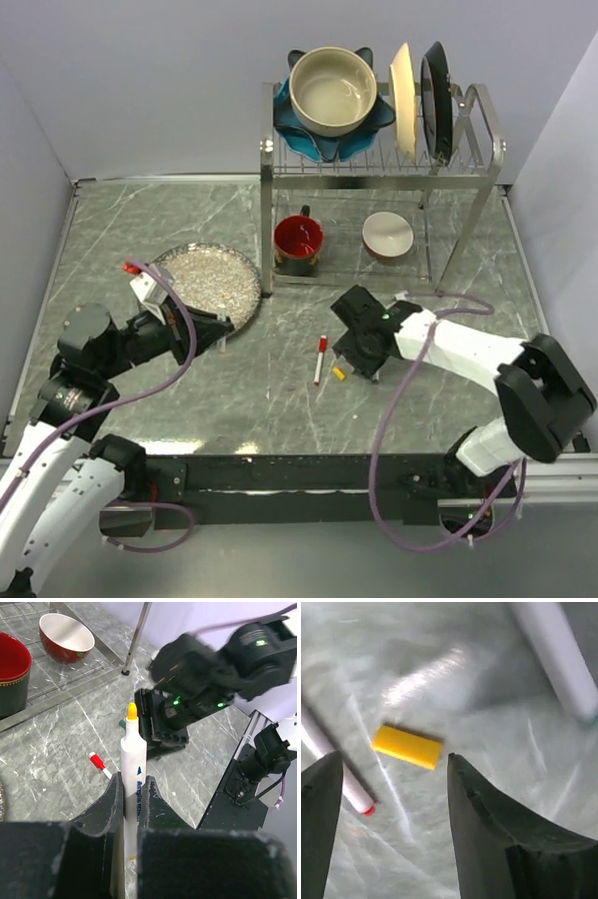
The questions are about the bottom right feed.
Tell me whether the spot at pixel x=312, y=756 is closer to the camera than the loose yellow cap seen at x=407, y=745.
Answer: no
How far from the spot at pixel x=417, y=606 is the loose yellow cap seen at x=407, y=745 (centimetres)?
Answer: 6.2
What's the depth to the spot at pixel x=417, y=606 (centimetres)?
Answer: 14.3
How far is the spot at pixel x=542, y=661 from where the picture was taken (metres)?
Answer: 0.144
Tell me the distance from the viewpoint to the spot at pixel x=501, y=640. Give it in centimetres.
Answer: 14.6
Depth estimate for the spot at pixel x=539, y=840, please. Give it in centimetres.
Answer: 7.6
